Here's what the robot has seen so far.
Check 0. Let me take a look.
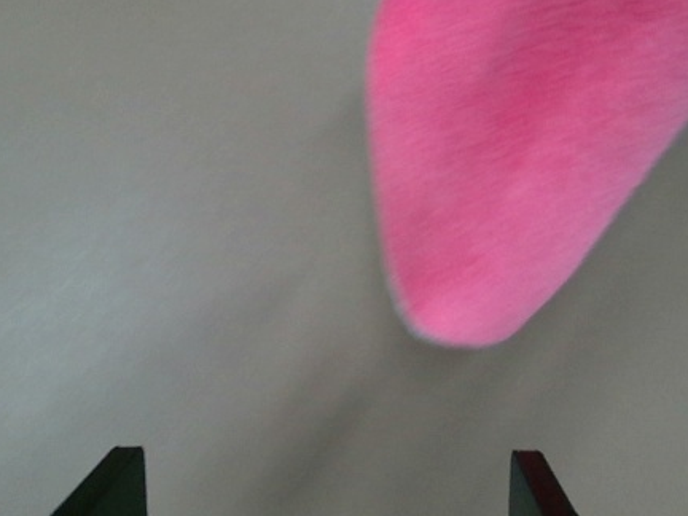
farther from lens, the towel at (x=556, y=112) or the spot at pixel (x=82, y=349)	spot at pixel (x=82, y=349)
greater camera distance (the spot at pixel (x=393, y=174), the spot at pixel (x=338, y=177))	spot at pixel (x=338, y=177)
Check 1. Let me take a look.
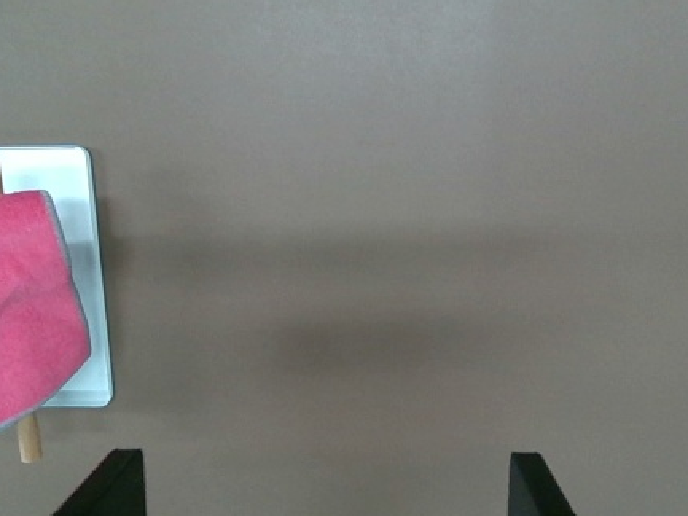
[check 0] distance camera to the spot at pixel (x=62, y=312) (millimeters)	343
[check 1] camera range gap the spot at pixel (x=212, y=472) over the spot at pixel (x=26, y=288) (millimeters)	146
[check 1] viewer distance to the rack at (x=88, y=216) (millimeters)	543
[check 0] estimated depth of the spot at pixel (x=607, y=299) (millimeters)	413
